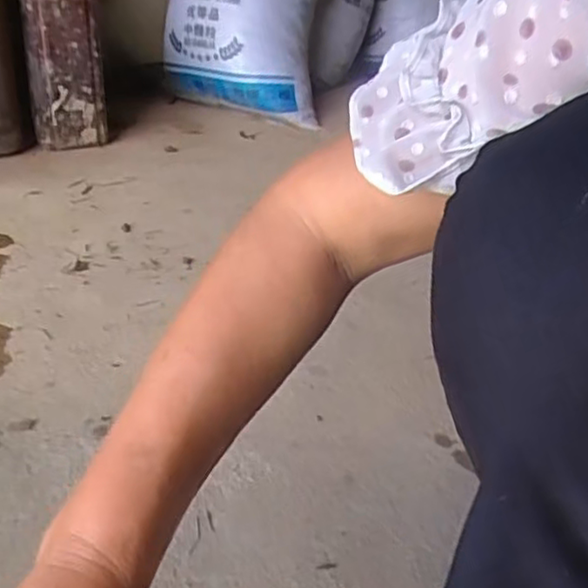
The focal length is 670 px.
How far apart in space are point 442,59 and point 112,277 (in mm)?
742

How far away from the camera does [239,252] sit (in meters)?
0.335

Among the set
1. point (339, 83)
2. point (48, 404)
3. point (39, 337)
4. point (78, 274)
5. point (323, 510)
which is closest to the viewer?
point (323, 510)

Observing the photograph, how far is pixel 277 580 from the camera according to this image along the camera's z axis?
0.541m

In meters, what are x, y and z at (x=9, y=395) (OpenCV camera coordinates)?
(-0.306, 0.109, 0.714)

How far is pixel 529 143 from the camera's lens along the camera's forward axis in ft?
0.720

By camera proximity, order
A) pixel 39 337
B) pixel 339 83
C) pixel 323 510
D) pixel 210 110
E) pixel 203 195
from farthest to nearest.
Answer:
1. pixel 339 83
2. pixel 210 110
3. pixel 203 195
4. pixel 39 337
5. pixel 323 510

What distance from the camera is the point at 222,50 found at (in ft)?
5.135

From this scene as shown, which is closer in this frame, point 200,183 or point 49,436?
point 49,436

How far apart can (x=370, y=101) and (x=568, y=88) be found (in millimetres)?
84

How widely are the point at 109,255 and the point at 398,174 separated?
30.97 inches

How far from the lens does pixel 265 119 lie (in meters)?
1.627

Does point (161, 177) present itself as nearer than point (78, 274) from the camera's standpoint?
No

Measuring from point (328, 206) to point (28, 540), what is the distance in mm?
413

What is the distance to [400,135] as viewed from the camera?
0.269 m

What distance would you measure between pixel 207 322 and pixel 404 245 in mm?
103

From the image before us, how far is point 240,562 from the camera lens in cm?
55.2

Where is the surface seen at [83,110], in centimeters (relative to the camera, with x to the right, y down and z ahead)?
(-42.4, -37.0, 131.8)

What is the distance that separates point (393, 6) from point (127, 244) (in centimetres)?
140.0

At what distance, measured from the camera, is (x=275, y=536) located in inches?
22.64

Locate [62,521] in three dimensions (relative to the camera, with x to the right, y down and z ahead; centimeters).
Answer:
(-9.2, 9.0, 26.8)

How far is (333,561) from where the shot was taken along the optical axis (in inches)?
21.83

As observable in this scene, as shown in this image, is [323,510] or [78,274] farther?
[78,274]
